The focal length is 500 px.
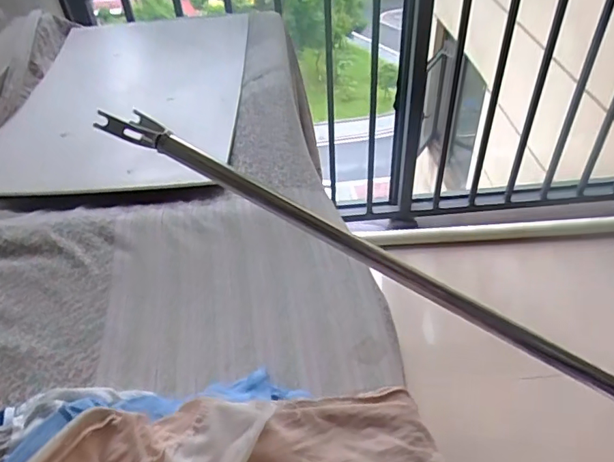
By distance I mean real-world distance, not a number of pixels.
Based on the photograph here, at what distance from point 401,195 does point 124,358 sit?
1374mm

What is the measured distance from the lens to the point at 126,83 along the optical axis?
0.949 m

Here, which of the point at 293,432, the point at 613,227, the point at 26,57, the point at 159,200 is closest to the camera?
the point at 293,432

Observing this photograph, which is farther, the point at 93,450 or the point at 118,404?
the point at 118,404

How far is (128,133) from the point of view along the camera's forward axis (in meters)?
0.408

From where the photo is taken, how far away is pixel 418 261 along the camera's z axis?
5.516 feet

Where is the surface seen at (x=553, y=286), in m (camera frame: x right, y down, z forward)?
(0.808, 0.182, 1.659)

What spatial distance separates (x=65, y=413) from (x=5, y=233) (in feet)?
1.023

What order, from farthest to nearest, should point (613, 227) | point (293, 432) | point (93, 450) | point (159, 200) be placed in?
point (613, 227), point (159, 200), point (293, 432), point (93, 450)

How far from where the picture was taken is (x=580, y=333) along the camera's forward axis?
5.265 ft

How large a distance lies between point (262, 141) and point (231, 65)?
276 millimetres

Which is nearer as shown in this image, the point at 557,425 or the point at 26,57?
the point at 26,57

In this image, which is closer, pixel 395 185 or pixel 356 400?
pixel 356 400

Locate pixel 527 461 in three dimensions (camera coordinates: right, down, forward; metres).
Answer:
(0.566, 0.592, 1.295)

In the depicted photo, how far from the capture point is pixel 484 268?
1675mm

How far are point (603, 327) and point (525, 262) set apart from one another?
0.300 meters

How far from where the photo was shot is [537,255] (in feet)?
5.495

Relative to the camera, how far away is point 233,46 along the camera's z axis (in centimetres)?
98.5

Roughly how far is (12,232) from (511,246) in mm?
1491

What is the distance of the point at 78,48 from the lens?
1.054m

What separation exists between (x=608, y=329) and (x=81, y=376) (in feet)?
5.334

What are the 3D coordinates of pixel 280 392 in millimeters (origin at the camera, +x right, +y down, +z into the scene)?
(-24, 143, 441)

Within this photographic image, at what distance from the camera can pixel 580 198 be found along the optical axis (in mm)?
1712
